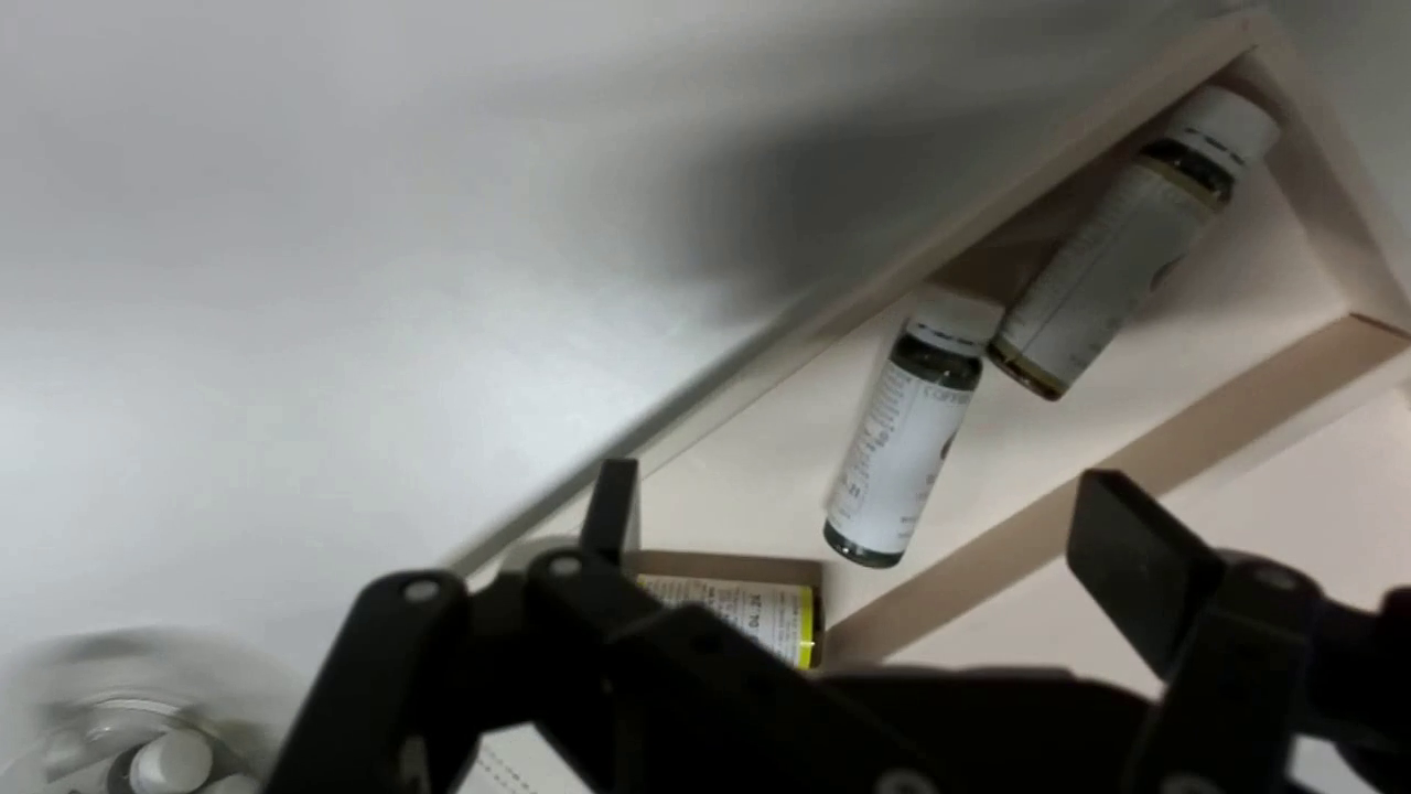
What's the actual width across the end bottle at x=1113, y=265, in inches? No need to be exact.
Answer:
It measures about 1 inch.
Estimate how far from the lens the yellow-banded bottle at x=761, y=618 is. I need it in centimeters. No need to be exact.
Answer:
Maybe 24 centimeters.
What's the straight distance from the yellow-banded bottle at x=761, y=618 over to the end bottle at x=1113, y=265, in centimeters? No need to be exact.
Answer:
Somewhere around 14 centimeters.
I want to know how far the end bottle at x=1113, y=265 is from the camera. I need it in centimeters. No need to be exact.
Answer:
About 19 centimeters.
